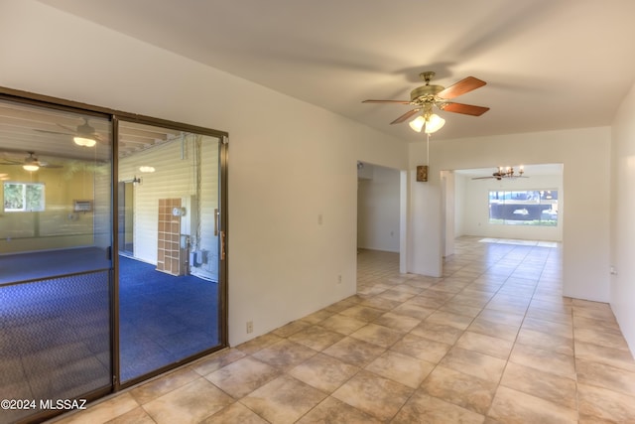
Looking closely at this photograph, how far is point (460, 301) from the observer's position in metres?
4.62

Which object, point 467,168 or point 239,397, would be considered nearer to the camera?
point 239,397

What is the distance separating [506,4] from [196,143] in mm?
2694

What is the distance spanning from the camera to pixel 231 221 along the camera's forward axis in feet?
10.1

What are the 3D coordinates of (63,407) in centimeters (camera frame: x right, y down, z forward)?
(-174, 134, 212)

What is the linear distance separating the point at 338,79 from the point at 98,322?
9.67 ft

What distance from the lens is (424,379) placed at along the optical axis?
2.58 metres

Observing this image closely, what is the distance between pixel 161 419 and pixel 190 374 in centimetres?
54

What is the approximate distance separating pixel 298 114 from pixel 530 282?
5238 mm

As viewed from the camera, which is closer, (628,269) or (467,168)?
(628,269)

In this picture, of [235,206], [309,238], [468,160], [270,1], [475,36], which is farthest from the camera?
[468,160]

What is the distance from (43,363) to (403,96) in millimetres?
4078

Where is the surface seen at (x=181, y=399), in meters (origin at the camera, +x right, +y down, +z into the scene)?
(-1.01, 1.39, 2.29)

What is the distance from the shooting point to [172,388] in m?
2.42

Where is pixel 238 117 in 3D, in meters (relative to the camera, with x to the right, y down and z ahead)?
(-0.79, -0.95, 3.11)

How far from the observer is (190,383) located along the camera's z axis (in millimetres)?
2494

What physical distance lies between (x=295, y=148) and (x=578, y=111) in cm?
370

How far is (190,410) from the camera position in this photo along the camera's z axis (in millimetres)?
2178

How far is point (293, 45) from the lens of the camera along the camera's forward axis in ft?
7.97

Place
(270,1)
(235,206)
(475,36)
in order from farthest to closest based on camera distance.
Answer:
(235,206) > (475,36) > (270,1)

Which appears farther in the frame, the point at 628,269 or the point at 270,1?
the point at 628,269

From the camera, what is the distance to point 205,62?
109 inches

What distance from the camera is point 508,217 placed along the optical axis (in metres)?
12.8
